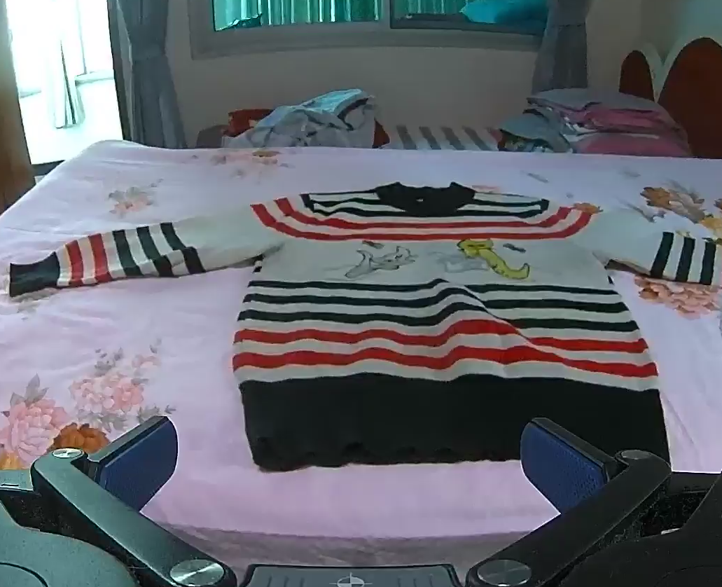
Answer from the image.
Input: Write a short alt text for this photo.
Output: A striped sweater lies spread out on a pink floral bedsheet in front of a two-jawed gripper.
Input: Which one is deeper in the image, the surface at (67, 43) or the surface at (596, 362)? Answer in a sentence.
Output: That would be the surface at (67, 43).
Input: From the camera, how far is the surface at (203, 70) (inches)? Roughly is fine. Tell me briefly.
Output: Roughly 86 inches.
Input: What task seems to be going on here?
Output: A gripper seems about to fold or pick up a piece of clothing laid out flat.
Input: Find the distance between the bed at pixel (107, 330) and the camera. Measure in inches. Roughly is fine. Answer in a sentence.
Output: It's about 21 inches away.
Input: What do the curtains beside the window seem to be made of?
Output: Grey fabric
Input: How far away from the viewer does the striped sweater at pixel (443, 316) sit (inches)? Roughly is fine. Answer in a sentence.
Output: I'd say 22 inches.
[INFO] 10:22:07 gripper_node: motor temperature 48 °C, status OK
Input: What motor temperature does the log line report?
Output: 48 °C
